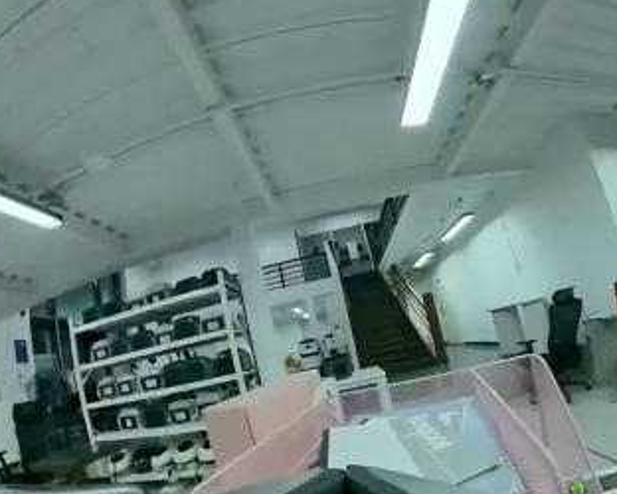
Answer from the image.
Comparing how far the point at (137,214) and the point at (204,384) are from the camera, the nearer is the point at (204,384).
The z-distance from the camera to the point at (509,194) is 3.6 metres.
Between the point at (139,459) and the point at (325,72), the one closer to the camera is the point at (325,72).
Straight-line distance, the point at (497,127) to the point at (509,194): 1.3 metres.
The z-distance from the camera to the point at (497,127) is 2.8 metres.
